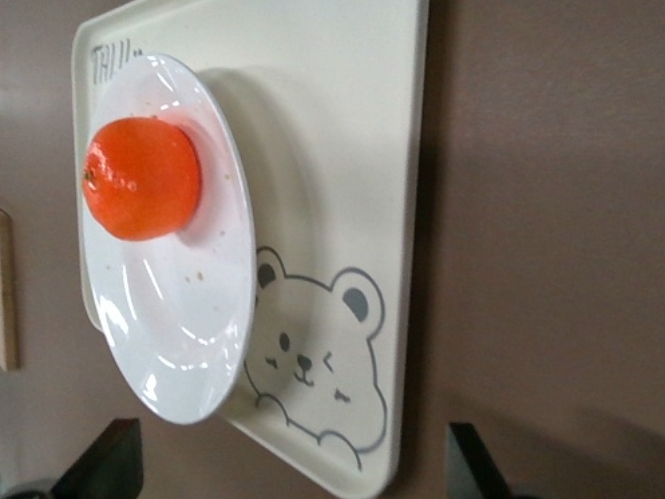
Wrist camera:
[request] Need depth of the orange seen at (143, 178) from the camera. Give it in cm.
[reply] 28.8 cm
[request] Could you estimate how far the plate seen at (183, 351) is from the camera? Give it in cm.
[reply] 36.4 cm
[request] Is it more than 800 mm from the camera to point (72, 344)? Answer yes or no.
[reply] no
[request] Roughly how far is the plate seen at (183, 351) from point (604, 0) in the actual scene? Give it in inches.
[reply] 12.4 in
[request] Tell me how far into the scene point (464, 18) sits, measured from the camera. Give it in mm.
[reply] 191 mm
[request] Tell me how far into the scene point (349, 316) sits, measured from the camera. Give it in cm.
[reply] 24.9 cm
